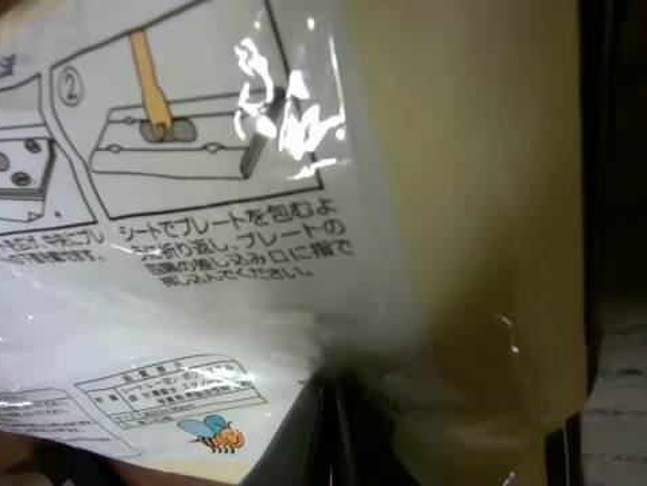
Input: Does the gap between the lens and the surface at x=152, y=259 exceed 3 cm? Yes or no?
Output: Yes
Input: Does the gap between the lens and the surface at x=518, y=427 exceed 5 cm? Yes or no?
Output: Yes
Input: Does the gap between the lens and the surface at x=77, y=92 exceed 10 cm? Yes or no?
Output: No
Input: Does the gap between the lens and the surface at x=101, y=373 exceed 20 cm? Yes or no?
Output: No
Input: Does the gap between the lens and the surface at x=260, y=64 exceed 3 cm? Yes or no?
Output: Yes
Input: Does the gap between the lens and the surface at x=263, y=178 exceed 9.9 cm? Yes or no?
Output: No
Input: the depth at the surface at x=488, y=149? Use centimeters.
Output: 5.9
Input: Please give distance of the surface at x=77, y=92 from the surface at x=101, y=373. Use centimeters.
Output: 7.7
